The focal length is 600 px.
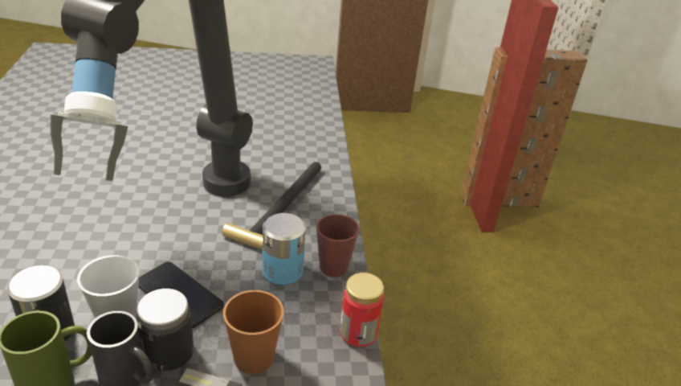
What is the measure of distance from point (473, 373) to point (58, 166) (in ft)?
4.944

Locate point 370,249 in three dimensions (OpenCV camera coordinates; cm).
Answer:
(12.1, 22.8, 242.8)

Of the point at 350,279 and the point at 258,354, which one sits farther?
the point at 350,279

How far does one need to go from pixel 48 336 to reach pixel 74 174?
1.713 ft

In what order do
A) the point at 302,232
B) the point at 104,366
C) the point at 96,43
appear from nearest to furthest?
the point at 104,366
the point at 96,43
the point at 302,232

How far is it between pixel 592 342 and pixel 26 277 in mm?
1866

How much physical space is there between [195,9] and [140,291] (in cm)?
49.1

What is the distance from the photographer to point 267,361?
903mm

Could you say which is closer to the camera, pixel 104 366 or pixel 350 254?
pixel 104 366

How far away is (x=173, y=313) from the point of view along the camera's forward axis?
860 millimetres

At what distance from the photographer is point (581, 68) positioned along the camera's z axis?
2.371 m

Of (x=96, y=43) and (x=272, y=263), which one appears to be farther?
(x=272, y=263)

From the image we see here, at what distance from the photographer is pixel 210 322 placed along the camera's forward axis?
0.987 m

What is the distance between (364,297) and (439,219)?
5.811 feet

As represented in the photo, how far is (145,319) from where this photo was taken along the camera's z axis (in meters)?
0.846

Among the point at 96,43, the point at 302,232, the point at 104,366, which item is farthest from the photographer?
the point at 302,232

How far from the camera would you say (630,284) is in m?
2.382

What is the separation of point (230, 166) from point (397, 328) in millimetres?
1082

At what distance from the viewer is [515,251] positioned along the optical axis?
2.492 metres

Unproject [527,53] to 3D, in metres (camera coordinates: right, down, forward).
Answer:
(0.662, -0.494, 2.137)

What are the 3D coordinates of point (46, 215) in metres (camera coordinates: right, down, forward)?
(-0.573, 0.043, 1.177)

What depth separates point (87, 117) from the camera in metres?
0.912

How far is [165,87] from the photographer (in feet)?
5.455
